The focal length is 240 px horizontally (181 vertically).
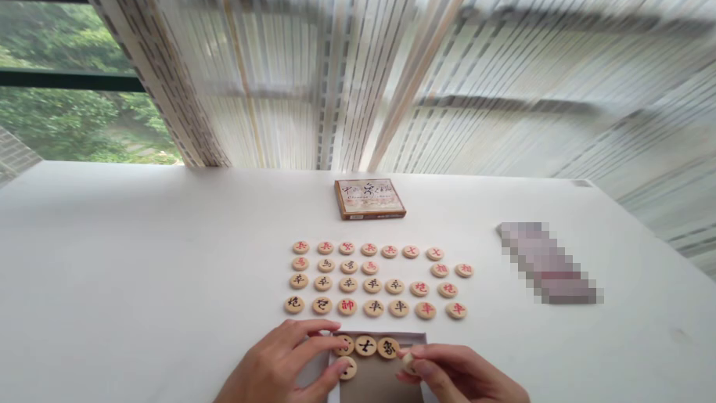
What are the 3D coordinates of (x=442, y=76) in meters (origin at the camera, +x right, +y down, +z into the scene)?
(0.133, -0.266, 0.431)

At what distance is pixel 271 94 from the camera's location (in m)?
0.423

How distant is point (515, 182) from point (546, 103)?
0.230 m

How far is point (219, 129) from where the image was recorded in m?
0.462

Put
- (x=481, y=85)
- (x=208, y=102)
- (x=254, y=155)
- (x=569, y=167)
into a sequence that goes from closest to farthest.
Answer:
(x=208, y=102) → (x=481, y=85) → (x=254, y=155) → (x=569, y=167)

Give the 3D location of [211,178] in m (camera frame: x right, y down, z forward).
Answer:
(-0.335, -0.069, 0.518)

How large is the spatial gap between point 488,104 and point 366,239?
0.395m

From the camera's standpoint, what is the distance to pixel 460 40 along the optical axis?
14.82 inches

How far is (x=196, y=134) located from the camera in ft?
1.390

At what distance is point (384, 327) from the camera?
305mm

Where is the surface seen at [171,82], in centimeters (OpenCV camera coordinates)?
(-27.3, -22.9, 33.2)

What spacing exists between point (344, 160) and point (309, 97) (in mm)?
171

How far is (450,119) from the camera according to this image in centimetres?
51.9

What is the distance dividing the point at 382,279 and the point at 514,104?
1.574 feet

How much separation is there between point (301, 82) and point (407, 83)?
166 mm

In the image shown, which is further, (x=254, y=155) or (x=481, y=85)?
(x=254, y=155)

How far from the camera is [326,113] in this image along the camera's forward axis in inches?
17.48

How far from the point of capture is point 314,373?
0.237 metres

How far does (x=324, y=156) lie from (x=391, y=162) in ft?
0.517

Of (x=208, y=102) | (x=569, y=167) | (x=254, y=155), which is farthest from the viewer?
(x=569, y=167)

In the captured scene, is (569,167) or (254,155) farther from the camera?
(569,167)

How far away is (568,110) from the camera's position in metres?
0.523

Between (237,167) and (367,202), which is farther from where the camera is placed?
(237,167)
